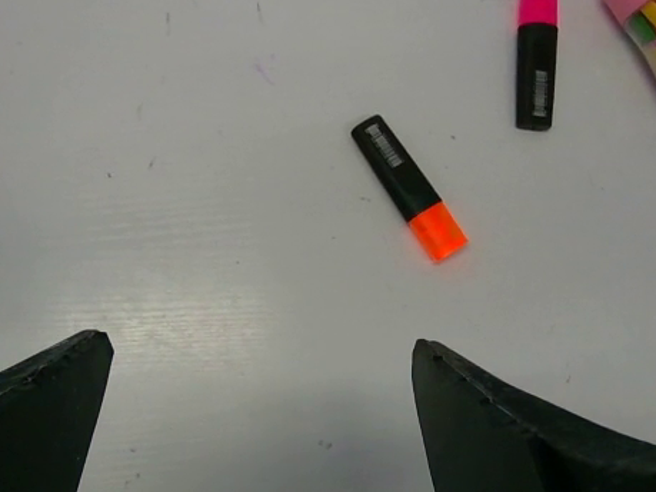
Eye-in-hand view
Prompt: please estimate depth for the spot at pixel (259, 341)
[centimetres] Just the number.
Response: 34.7

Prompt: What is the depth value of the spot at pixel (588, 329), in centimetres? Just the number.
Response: 38.0

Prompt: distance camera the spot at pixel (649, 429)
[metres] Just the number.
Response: 0.371

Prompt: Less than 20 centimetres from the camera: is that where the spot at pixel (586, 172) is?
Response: No.

